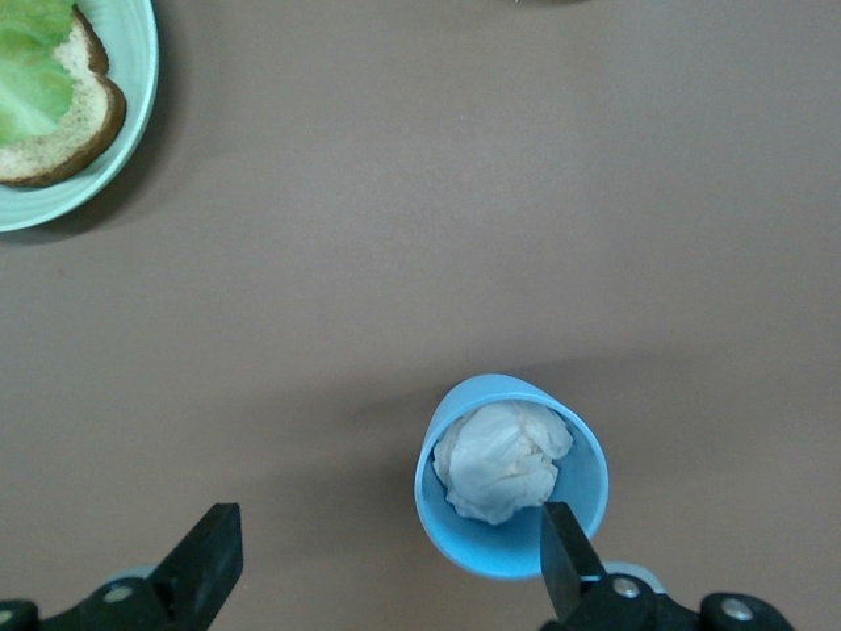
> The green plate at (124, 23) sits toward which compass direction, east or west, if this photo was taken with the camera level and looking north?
west
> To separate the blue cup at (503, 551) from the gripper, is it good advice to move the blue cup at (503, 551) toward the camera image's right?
yes
